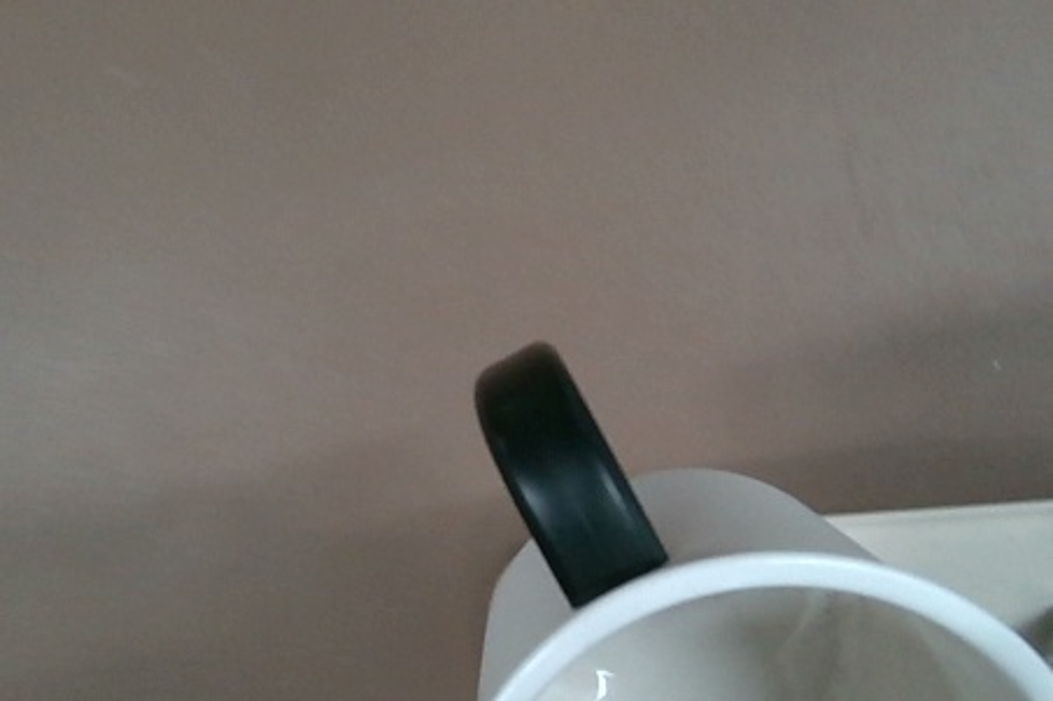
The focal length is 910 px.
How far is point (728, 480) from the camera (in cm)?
18.6
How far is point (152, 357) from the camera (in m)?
0.339
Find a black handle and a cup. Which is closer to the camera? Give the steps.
Black handle: pixel (555, 459), depth ≈ 12.4 cm
Cup: pixel (758, 690), depth ≈ 20.7 cm
Compare the depths: 12.4 < 20.7
Closer to the camera: black handle
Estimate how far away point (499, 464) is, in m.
0.126
